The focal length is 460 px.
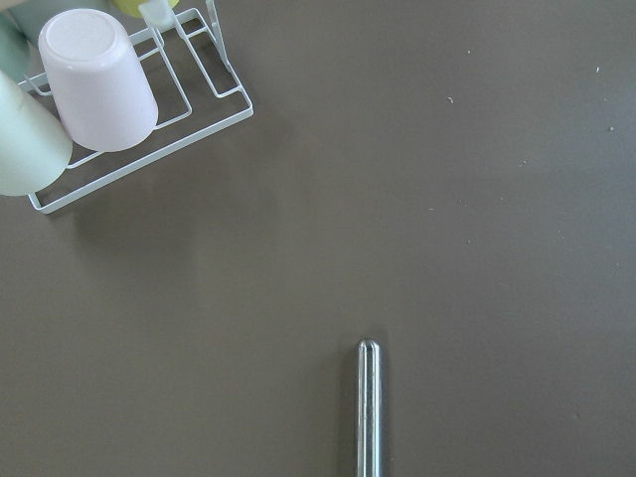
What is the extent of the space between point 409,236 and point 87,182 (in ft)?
1.047

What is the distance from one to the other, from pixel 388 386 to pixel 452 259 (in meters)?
0.137

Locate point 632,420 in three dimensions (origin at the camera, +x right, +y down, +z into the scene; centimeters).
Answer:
(29.5, 16.9, 43.1)

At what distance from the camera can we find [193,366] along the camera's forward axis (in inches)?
16.48

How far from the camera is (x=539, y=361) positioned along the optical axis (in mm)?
438

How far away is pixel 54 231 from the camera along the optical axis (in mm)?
438

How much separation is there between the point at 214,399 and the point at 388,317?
17.6cm

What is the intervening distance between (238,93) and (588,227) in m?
0.384

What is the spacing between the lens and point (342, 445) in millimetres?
411

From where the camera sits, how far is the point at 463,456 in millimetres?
415

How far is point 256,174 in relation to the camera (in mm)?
462

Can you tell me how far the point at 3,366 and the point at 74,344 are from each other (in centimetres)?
6.3

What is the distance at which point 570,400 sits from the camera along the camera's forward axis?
1.416 ft

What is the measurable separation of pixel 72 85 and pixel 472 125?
0.374 meters

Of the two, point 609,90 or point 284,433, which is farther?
point 609,90

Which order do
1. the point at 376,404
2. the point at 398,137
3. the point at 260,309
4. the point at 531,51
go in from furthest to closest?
the point at 531,51 > the point at 398,137 > the point at 260,309 > the point at 376,404

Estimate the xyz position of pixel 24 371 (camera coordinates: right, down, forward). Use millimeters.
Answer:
(-262, 116, 409)

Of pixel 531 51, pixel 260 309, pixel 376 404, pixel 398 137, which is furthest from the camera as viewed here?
pixel 531 51

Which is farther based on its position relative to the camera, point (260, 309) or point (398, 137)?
point (398, 137)

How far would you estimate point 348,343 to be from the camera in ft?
1.414

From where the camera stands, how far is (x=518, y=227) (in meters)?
0.467

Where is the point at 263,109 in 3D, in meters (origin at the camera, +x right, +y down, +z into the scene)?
(-0.057, -0.136, 0.478)
